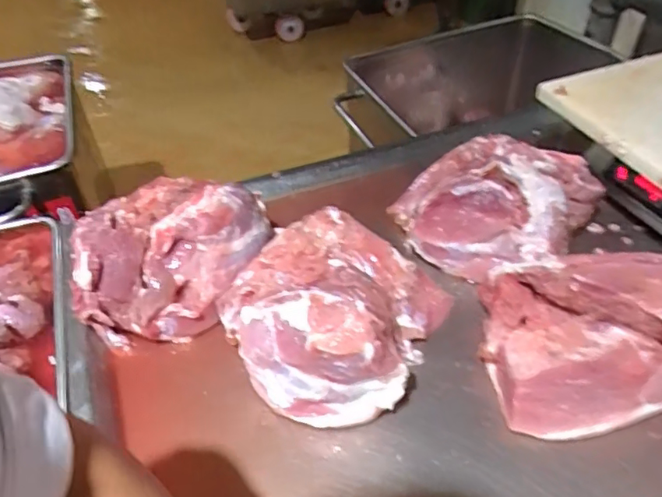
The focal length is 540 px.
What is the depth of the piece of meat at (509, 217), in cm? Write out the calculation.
Edge pixels: (388, 207), (595, 207)
True span ~ 29.2 cm
Span in pixels = 595 - 388 = 207 px
Distance from the camera = focal length * true span / span in pixels = 540 * 29.2 / 207 = 76.2 cm
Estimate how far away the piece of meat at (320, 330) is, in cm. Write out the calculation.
Edge pixels: (240, 272), (401, 398)
True span ~ 23.5 cm
Span in pixels = sqrt((401 - 240)**2 + (398 - 272)**2) = 204 px
Distance from the camera = focal length * true span / span in pixels = 540 * 23.5 / 204 = 62.2 cm
